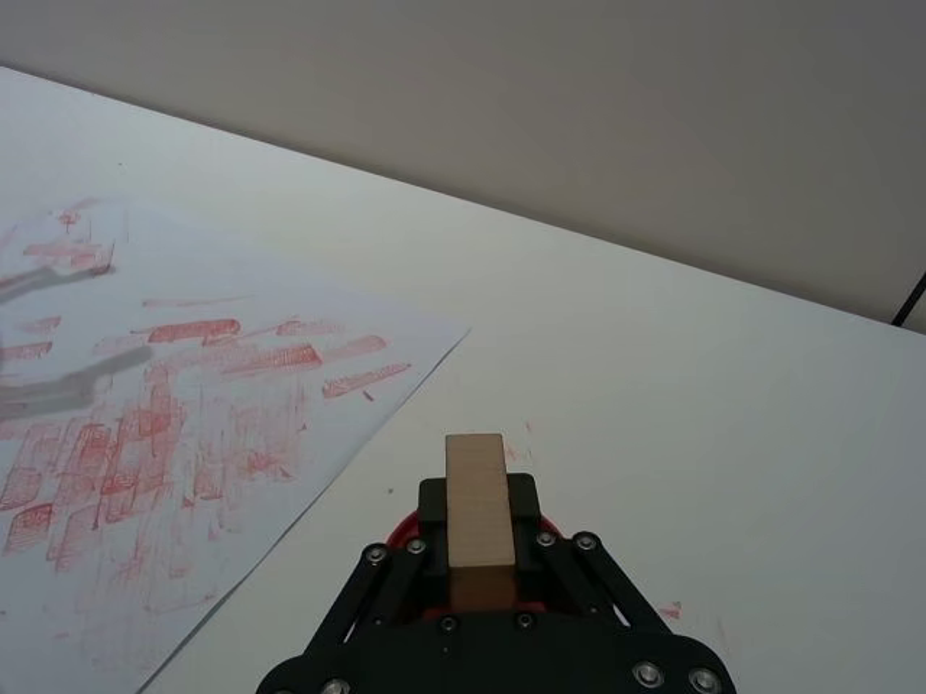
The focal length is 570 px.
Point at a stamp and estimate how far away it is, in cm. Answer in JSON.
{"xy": [476, 506], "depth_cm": 15.0}
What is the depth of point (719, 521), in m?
0.205
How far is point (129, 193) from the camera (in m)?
0.370
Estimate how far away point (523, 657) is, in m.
0.099
